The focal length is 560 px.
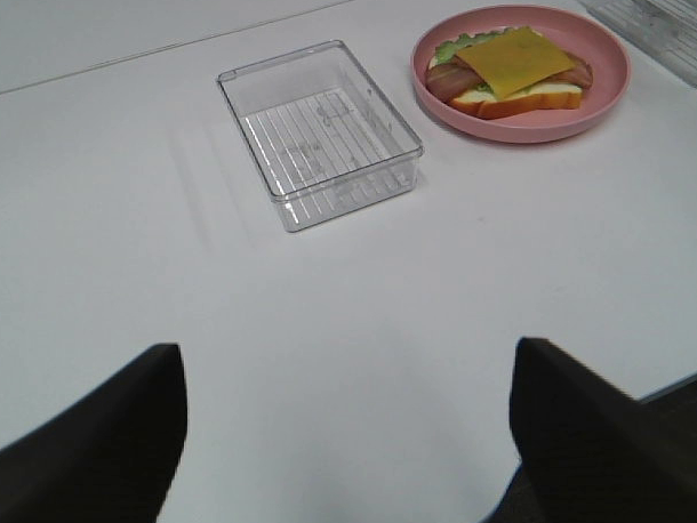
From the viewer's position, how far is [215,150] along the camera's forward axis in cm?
54.6

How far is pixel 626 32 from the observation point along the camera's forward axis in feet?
2.02

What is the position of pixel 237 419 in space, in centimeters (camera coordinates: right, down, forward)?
(-7.3, 10.4, 37.8)

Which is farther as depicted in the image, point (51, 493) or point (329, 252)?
point (329, 252)

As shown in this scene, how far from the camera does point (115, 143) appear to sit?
1.843 ft

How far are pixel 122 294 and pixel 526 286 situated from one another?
312 millimetres

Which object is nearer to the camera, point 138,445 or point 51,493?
point 51,493

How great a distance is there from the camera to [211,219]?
490 mm

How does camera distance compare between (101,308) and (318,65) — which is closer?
(101,308)

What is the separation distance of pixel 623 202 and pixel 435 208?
154 millimetres

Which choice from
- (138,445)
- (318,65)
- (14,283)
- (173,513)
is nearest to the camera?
(138,445)

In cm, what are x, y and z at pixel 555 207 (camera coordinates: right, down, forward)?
(17.4, -4.6, 47.3)

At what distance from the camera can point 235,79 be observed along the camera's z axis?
1.793 feet

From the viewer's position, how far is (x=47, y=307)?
1.458 ft

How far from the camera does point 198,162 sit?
537 millimetres

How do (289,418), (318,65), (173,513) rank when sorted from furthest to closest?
(318,65) > (289,418) > (173,513)

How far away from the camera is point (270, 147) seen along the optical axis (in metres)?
0.54

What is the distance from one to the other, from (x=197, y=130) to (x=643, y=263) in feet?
1.38

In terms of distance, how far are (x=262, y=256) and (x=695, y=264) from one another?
0.33 m

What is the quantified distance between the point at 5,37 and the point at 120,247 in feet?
1.41

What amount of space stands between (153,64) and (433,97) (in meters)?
0.34

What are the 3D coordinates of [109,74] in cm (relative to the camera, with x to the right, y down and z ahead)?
(-27.4, -21.4, 63.9)

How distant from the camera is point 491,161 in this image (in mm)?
512
